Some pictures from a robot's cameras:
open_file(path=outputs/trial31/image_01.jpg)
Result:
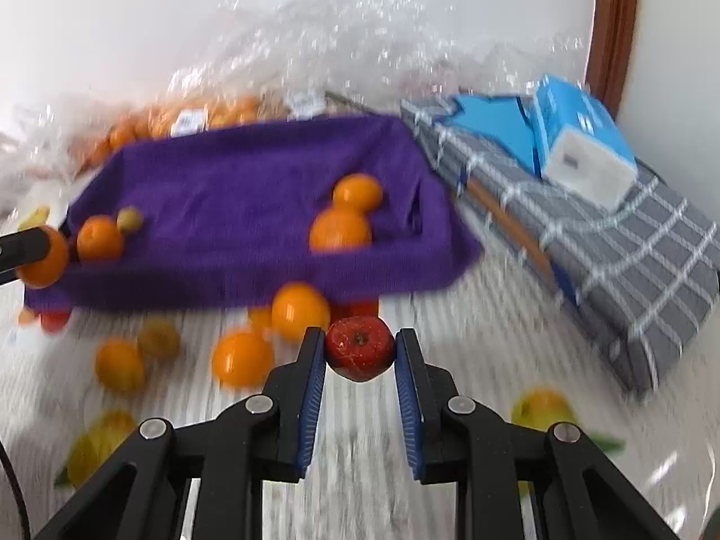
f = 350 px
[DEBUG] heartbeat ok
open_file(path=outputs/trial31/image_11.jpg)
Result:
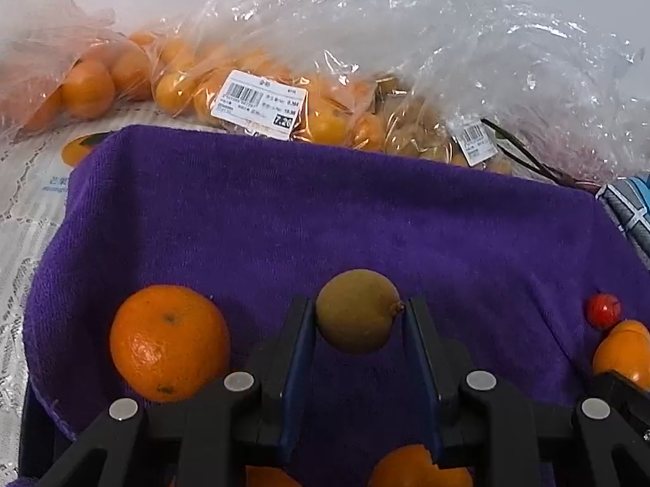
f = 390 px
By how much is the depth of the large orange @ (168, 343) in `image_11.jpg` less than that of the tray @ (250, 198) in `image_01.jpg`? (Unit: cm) 19.6 cm
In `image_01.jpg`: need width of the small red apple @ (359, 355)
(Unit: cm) 2.2 cm
